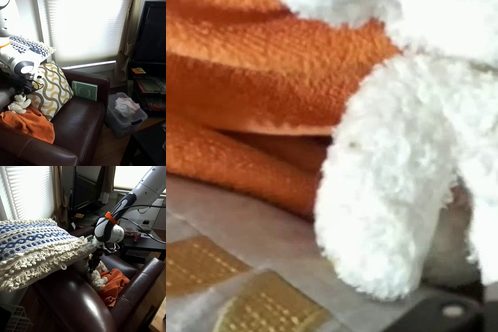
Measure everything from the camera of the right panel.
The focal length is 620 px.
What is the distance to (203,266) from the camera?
0.177m

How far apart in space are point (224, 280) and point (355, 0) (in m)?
0.087

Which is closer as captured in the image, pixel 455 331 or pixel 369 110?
pixel 455 331

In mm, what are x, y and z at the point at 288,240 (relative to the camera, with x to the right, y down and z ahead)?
(-12, 22, 194)

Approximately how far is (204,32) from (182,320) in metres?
0.084

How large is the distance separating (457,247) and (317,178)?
2.40 inches

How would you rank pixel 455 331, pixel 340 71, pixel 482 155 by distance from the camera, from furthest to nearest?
pixel 340 71
pixel 482 155
pixel 455 331

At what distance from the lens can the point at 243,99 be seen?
0.216m

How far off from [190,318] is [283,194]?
0.204ft

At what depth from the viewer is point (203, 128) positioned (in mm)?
214

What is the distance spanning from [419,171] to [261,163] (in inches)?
2.44

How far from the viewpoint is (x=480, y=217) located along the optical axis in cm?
16.2

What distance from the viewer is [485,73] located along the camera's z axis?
0.588 ft

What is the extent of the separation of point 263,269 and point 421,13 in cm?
8.6

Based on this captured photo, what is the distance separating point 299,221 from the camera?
21.1 cm

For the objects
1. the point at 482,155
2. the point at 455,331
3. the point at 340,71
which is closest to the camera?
the point at 455,331

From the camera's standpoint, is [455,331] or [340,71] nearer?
[455,331]

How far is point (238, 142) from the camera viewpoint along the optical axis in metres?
0.217

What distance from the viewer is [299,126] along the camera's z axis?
0.215 metres

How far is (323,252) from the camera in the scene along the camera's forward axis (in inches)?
7.55

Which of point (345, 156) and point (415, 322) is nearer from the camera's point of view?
point (415, 322)

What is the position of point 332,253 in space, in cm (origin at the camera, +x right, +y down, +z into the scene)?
(0.0, 2.4, 17.8)

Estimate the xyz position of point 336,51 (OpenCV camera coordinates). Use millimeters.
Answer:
(2, -36, 202)
